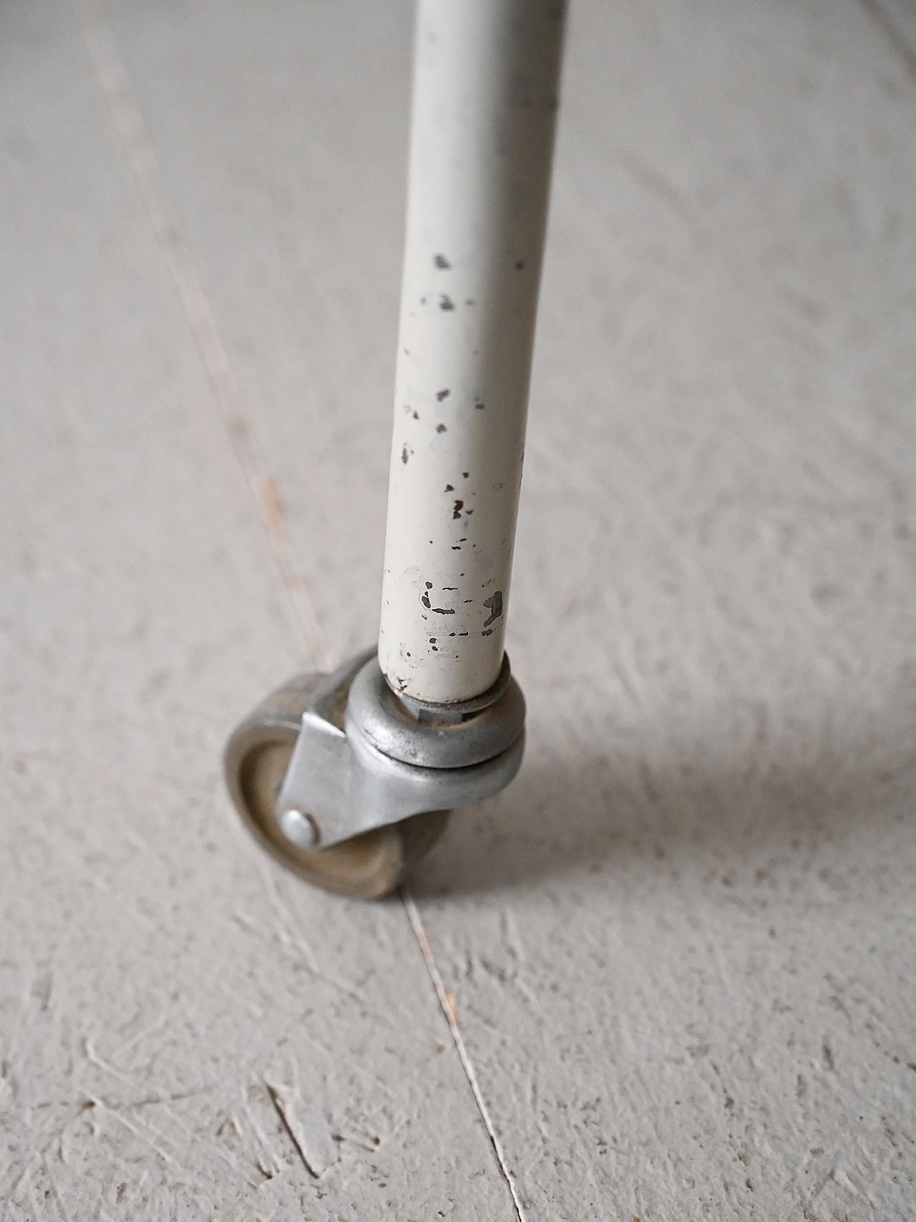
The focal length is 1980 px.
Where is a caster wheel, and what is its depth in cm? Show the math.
Pixel: (262, 787)
Opposite edges: (238, 726), (395, 888)
Size in pixels = sqrt((395 - 238)**2 + (888 - 726)**2) = 226 px
Real size ~ 4.7 cm
Distance from the camera = focal length * real size / size in pixels = 1980 * 4.7 / 226 = 41.2 cm
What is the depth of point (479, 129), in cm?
30.6
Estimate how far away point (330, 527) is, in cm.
50.8
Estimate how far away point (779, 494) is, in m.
0.514
